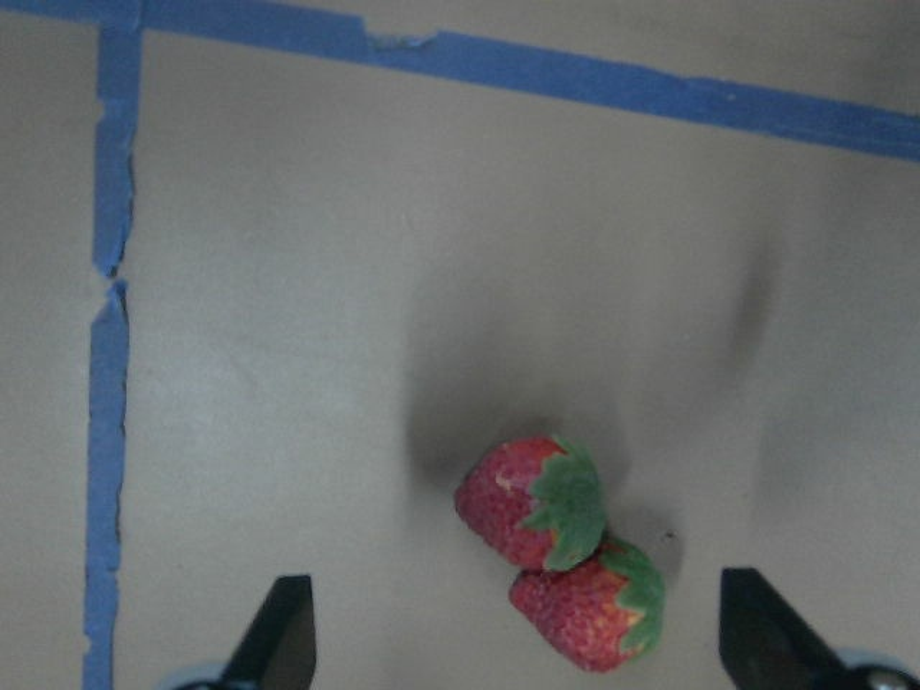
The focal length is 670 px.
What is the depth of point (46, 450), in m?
0.176
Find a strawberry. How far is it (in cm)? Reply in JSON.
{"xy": [532, 499], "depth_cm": 14.8}
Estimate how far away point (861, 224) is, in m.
0.157
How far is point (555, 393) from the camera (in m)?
0.170
